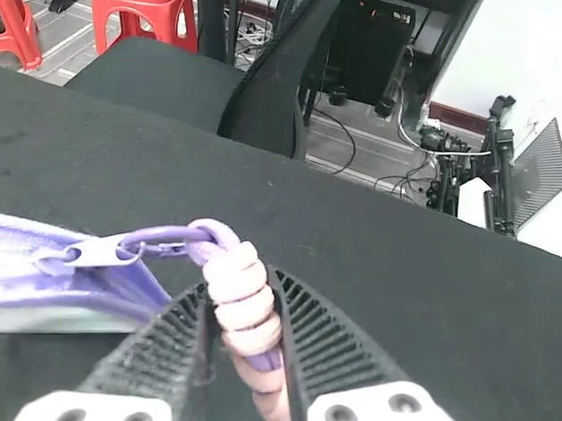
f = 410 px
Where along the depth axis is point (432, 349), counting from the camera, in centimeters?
31.4 cm
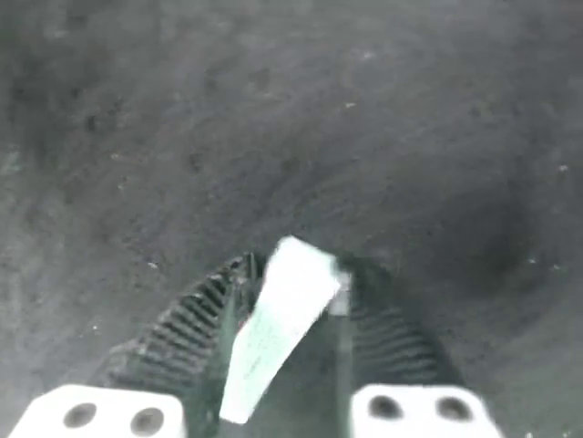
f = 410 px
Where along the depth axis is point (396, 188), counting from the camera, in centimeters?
11.6 cm
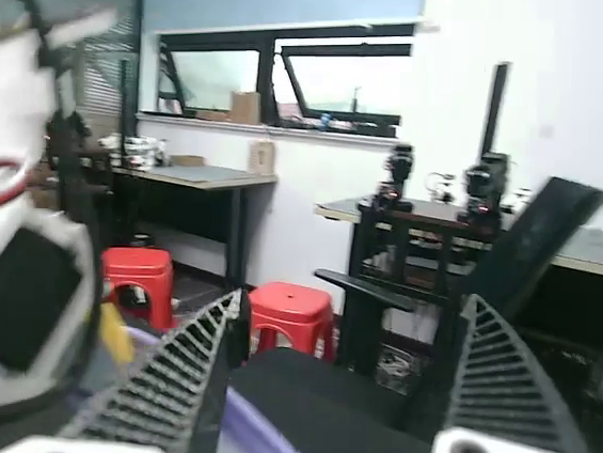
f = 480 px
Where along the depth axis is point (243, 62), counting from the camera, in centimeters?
232.6 cm
